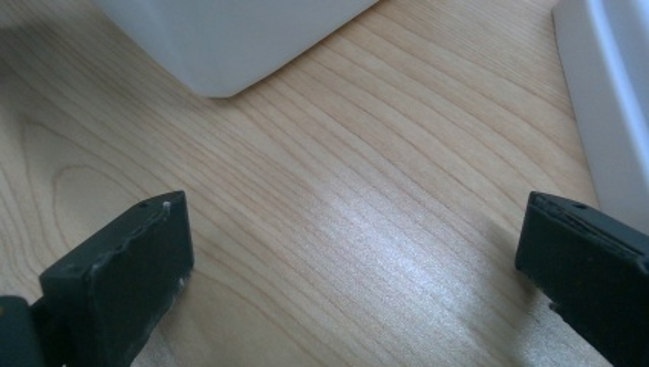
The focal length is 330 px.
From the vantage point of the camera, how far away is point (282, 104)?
124 millimetres

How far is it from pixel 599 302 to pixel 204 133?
11.7 centimetres

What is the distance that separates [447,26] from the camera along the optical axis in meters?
0.142

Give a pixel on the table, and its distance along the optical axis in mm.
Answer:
(368, 190), 108 mm

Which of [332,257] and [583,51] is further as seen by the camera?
[583,51]

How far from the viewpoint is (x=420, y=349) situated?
87 millimetres

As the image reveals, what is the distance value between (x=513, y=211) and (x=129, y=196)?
0.404 feet

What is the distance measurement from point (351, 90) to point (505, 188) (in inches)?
2.52

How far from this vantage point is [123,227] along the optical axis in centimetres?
6.6

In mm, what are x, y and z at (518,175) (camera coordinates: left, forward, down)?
(-65, 110, -3)

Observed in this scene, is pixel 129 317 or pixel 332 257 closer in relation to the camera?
pixel 129 317

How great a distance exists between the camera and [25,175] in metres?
0.111

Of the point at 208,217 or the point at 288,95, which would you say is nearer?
the point at 208,217

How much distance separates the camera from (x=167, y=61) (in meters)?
0.112

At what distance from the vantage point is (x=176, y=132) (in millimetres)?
118

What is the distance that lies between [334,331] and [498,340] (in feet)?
0.144

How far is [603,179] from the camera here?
10.4cm

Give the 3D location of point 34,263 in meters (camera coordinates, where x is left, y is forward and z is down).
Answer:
(0.086, 0.098, 0.024)
